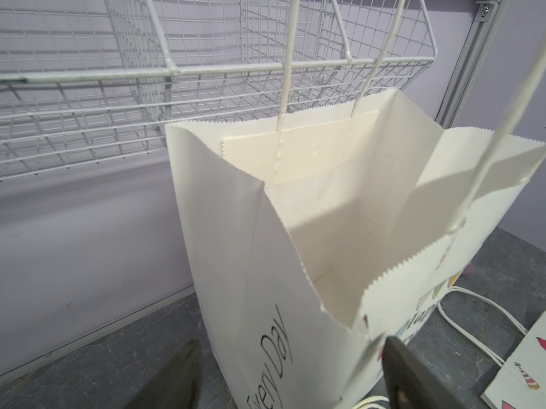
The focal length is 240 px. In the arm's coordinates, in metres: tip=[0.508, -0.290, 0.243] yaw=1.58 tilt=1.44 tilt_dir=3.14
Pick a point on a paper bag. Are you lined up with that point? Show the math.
Paper bag: pixel (264, 191)
Where the gripper would land if lowered straight down: (284, 408)
Offset right in the image ≈ -0.010 m
Offset up in the image ≈ 0.030 m
Image right, in the arm's axes = (cos(yaw), sin(yaw)) = (cos(1.58), sin(1.58)) = (-0.009, 1.000)
Image up, in the arm's axes = (-sin(yaw), cos(yaw)) = (-1.000, -0.009)
Move = offset right × image right + offset up × image up = -0.010 × (-0.009, 1.000) + 0.030 × (-1.000, -0.009) = (-0.030, -0.010) m
Goal = tip + move = (0.508, -0.290) + (-0.030, -0.010) = (0.478, -0.300) m
Length of the move = √((-0.030)² + (-0.010)²) = 0.032 m
Lined up (within 0.02 m)? 0.032 ≥ 0.02, so no
